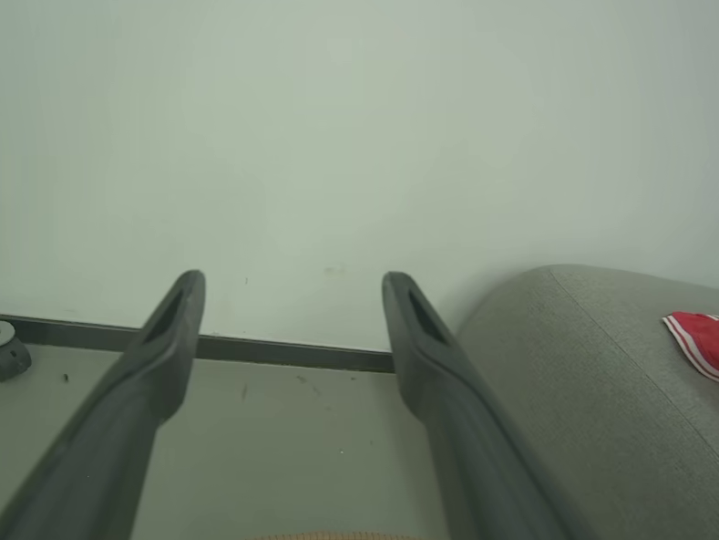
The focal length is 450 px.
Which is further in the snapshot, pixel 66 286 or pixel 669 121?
pixel 669 121

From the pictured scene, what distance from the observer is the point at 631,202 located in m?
0.76

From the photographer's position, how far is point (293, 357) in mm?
780

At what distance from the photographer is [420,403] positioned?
0.305 ft

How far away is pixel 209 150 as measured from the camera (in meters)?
0.53

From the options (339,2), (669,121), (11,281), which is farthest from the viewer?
(669,121)

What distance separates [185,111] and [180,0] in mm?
115

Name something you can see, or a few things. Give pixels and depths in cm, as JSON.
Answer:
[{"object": "grey seat", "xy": [584, 406], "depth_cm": 56.9}]

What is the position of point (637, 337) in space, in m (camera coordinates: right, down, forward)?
(0.339, 0.083, 0.583)

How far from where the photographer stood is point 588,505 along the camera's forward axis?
0.53 meters

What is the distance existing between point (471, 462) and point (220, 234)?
0.57 meters

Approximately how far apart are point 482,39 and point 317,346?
524mm

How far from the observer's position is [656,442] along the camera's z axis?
50.0cm

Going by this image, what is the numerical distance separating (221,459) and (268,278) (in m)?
0.27

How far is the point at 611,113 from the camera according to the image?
25.46 inches

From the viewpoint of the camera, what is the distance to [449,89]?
0.57 metres

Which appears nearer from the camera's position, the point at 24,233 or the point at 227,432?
the point at 24,233

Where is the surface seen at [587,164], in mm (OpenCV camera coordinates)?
(331, -154, 689)
